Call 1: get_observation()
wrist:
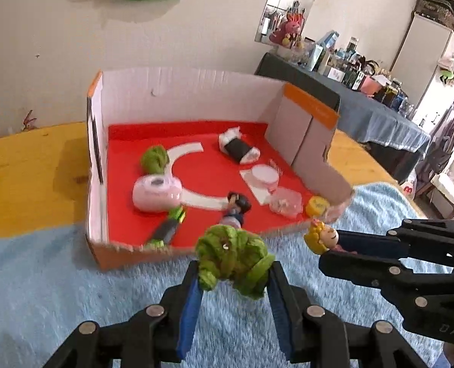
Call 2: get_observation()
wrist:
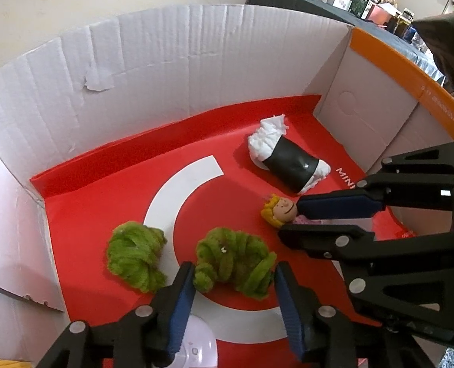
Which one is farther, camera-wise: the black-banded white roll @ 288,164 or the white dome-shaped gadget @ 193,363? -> the black-banded white roll
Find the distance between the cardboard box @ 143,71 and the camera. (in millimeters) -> 121mm
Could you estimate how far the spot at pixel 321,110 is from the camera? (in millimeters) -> 220mm
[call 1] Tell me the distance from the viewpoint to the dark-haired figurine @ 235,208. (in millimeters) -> 234mm
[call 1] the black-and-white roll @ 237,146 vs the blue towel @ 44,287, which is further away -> the black-and-white roll
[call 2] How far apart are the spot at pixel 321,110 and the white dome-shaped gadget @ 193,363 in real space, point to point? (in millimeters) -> 239mm
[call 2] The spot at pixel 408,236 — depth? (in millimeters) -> 155mm
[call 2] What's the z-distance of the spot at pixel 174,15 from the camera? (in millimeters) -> 103mm
